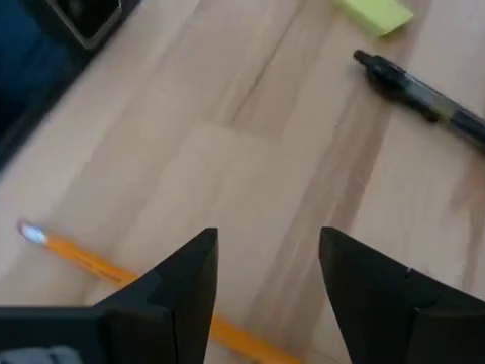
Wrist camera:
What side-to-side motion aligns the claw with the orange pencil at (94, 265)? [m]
0.076 metres left
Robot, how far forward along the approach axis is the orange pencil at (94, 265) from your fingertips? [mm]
about 32 millimetres
